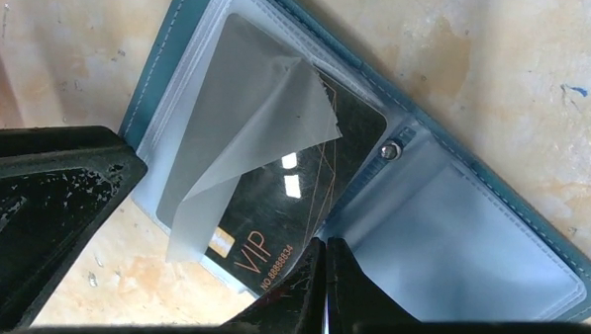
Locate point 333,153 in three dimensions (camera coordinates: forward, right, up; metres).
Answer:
(0.133, 0.012, 0.004)

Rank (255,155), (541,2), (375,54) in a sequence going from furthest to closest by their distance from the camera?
1. (255,155)
2. (375,54)
3. (541,2)

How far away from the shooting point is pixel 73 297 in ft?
0.776

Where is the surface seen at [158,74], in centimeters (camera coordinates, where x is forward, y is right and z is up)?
(15.6, -4.7, 3.2)

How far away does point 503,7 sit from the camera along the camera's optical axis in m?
0.104

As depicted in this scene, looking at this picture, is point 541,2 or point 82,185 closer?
point 541,2

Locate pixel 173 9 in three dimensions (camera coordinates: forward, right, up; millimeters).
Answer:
(145, -39, 51)

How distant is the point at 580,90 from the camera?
0.102 meters

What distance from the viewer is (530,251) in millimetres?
120

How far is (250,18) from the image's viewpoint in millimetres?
133

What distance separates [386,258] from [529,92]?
6.8 centimetres

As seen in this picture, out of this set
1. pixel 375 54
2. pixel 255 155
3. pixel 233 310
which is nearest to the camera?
pixel 375 54

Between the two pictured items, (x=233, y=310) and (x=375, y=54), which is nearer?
(x=375, y=54)

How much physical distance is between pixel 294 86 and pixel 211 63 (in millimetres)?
31

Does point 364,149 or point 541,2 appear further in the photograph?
point 364,149

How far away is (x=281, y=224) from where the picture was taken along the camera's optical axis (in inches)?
5.83

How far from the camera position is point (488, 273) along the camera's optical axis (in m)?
0.127

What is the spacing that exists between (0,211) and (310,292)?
0.311 feet

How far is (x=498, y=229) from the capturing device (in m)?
0.122

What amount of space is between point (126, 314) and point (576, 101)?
218 millimetres

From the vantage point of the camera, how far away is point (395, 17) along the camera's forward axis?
11.6 cm

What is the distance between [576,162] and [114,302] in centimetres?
21.5

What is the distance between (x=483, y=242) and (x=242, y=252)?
0.279 ft
